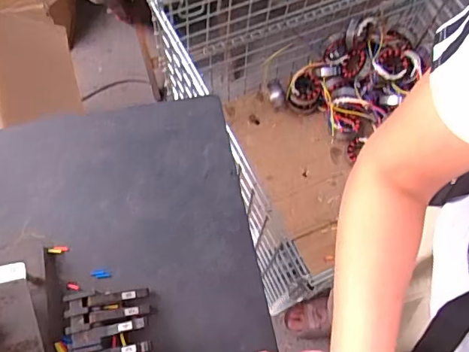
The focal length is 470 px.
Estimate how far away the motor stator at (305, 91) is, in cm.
132.4
